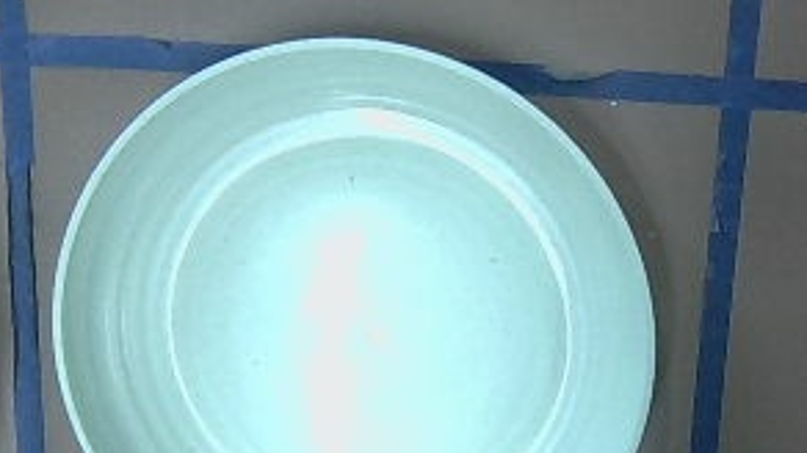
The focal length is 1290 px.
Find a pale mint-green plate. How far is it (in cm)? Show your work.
Pixel: (352, 302)
Opposite edges: (53, 332), (653, 332)
Size in pixels = 653 - 53 = 600 px
Actual size ≈ 19.4 cm
Depth = focal length · actual size / size in pixels = 1290 · 19.4 / 600 = 41.7 cm
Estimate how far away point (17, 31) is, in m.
0.419
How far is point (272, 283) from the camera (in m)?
0.432
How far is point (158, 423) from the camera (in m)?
0.438
